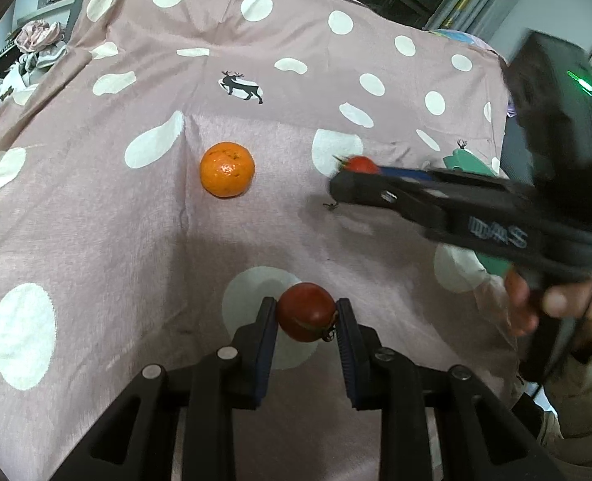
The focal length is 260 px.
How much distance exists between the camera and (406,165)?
11.29 inches

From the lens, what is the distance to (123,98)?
21.2 cm

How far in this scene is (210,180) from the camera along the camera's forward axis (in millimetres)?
173

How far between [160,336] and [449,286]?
243 mm

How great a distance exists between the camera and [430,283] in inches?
8.48

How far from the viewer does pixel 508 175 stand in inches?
23.48

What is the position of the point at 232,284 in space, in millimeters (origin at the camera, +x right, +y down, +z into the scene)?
(-40, 28, 156)

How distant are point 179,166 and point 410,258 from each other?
8.39 inches

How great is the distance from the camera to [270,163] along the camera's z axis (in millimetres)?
228

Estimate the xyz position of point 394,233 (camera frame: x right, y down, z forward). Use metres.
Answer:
(0.097, -0.007, 0.238)

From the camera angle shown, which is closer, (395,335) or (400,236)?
(395,335)

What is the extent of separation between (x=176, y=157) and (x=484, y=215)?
0.610ft

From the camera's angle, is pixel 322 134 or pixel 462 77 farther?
pixel 462 77

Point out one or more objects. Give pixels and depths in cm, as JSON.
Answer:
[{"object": "dark red tomato", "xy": [305, 317], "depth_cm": 10.4}]

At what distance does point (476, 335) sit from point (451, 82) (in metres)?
0.682

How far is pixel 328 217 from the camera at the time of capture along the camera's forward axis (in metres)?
0.224

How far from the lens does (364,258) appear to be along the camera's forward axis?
210 mm

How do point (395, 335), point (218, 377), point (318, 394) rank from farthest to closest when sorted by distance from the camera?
point (395, 335) > point (318, 394) > point (218, 377)
